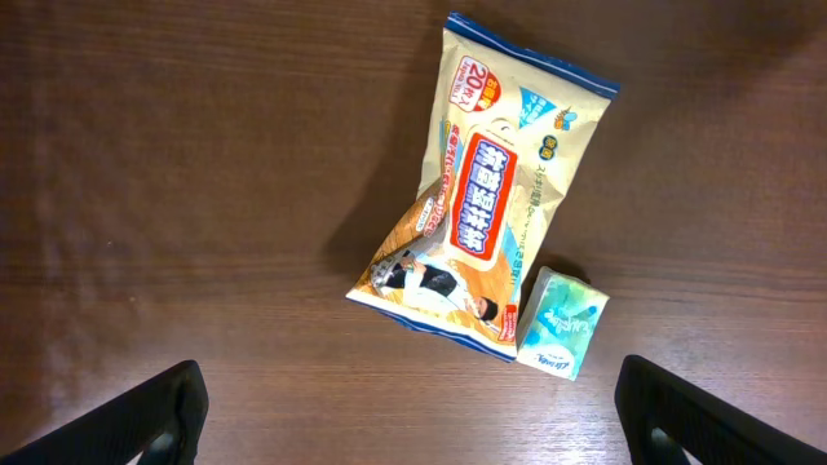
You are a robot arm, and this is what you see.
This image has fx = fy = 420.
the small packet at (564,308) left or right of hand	Right
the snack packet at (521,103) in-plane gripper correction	Right by 76mm and up by 23mm
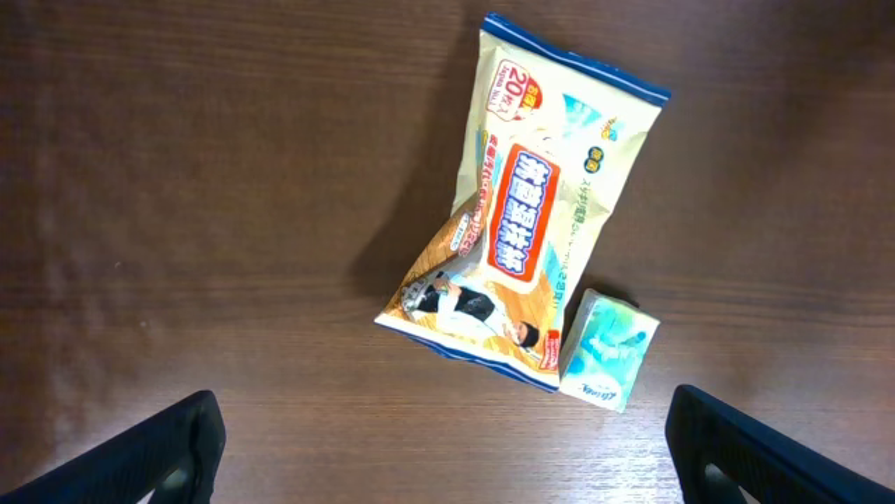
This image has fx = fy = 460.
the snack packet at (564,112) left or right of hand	Right
